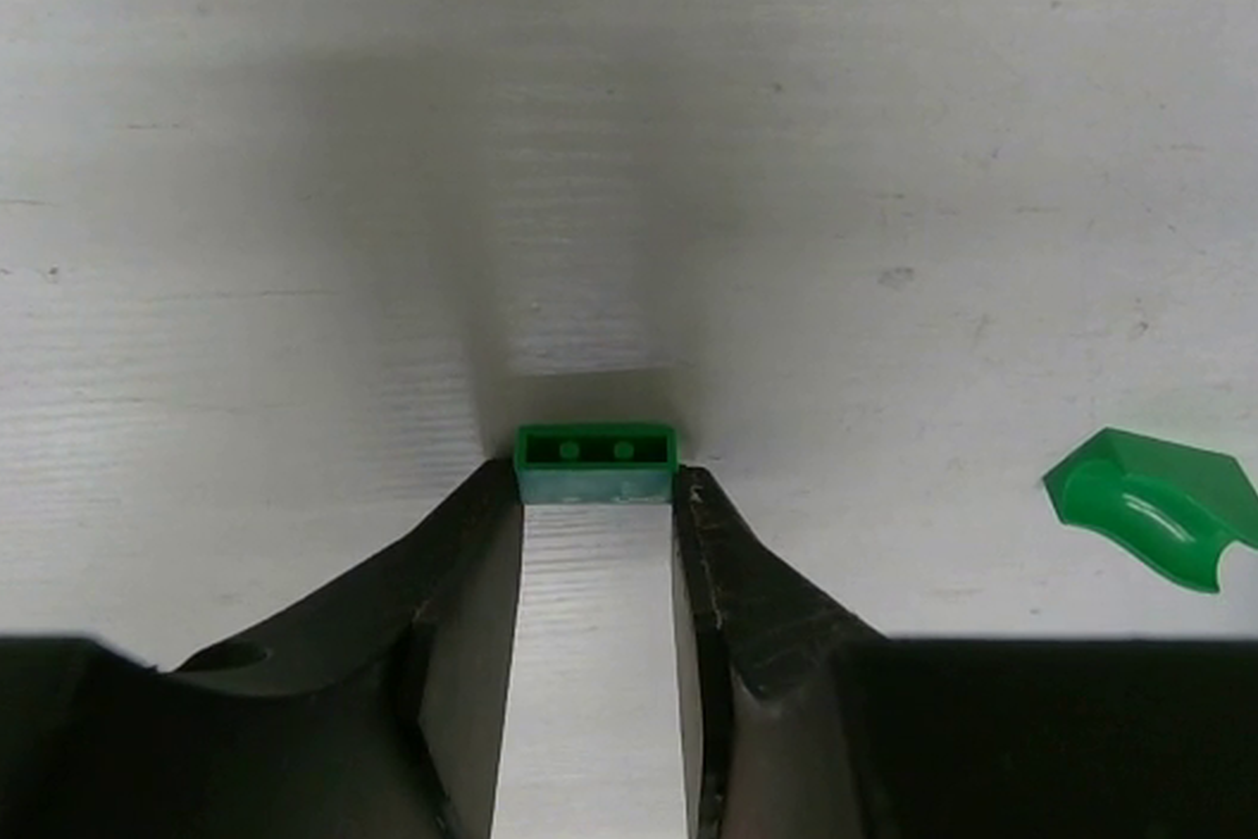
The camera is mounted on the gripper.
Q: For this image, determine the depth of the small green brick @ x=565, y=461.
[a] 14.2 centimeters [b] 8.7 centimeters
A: [a]
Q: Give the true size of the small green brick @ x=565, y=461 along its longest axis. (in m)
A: 0.024 meters
